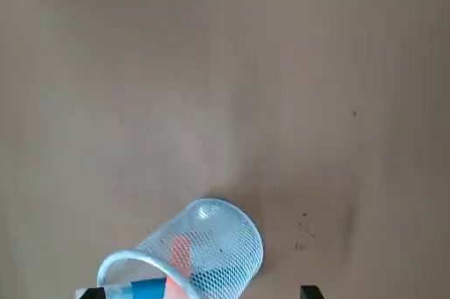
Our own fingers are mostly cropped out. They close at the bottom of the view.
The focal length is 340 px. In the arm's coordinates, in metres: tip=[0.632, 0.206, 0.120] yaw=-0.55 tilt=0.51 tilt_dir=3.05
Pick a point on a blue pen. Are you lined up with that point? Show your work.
Blue pen: pixel (140, 291)
Where the gripper would land: (284, 196)
Offset right in the image ≈ -0.073 m
Offset up in the image ≈ -0.052 m
Image right, in the arm's axes = (cos(yaw), sin(yaw)) = (cos(-0.55), sin(-0.55)) = (0.853, -0.523)
Image up, in the arm's axes = (-sin(yaw), cos(yaw)) = (0.523, 0.853)
Move = offset right · image right + offset up · image up = -0.073 · (0.853, -0.523) + (-0.052) · (0.523, 0.853) = (-0.089, -0.006) m
Target = tip + move = (0.632, 0.206) + (-0.089, -0.006) = (0.543, 0.200) m
Length of the move = √((-0.089)² + (-0.006)²) = 0.089 m
Lined up (within 0.02 m)? 0.089 ≥ 0.02, so no
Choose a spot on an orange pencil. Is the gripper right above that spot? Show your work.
Orange pencil: pixel (174, 295)
Where the gripper would land: (284, 196)
Offset right in the image ≈ -0.033 m
Offset up in the image ≈ -0.030 m
Image right, in the arm's axes = (cos(yaw), sin(yaw)) = (cos(-0.55), sin(-0.55)) = (0.853, -0.523)
Image up, in the arm's axes = (-sin(yaw), cos(yaw)) = (0.523, 0.853)
Move = offset right · image right + offset up · image up = -0.033 · (0.853, -0.523) + (-0.030) · (0.523, 0.853) = (-0.044, -0.008) m
Target = tip + move = (0.632, 0.206) + (-0.044, -0.008) = (0.588, 0.198) m
Length of the move = √((-0.044)² + (-0.008)²) = 0.045 m
Lined up (within 0.02 m)? 0.045 ≥ 0.02, so no
